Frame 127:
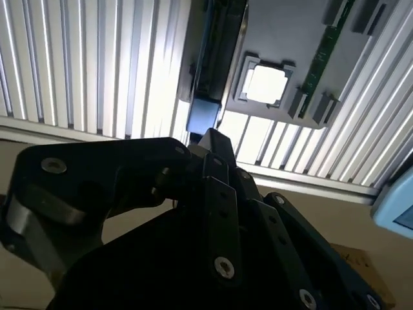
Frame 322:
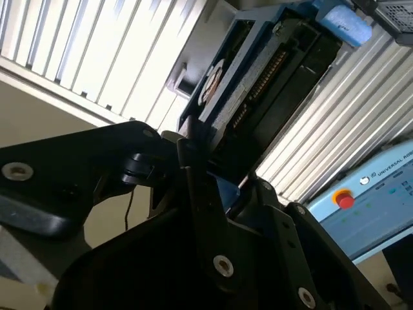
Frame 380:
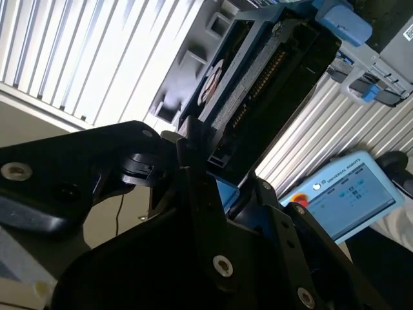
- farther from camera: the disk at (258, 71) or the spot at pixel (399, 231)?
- the spot at pixel (399, 231)
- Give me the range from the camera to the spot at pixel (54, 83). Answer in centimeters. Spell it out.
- forty-five centimetres
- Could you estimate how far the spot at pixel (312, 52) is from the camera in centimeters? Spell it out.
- ten centimetres
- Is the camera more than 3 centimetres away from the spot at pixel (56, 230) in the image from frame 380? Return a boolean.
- true
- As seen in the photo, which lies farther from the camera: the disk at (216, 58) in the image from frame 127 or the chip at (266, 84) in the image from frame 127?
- the chip
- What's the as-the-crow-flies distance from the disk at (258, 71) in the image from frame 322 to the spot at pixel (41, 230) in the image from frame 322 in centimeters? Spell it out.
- ten centimetres
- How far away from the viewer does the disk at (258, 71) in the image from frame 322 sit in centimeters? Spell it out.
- eleven centimetres
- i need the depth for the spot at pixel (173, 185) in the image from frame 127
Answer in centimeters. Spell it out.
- eleven centimetres
